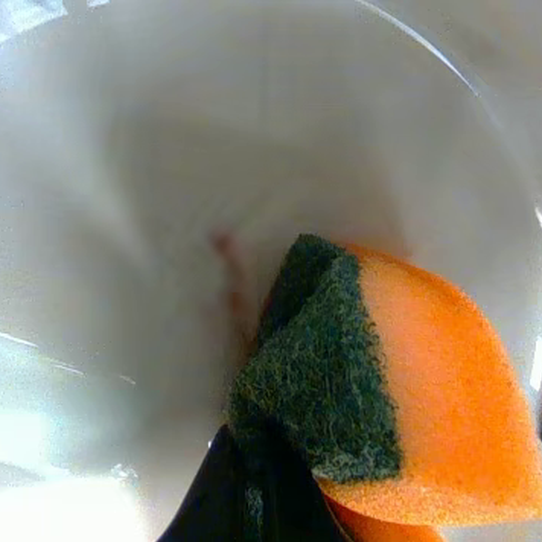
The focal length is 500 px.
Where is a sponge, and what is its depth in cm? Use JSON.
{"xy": [376, 375], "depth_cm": 7.1}
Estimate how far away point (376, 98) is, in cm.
9.5
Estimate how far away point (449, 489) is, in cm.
6.9
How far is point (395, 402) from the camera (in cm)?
7.1
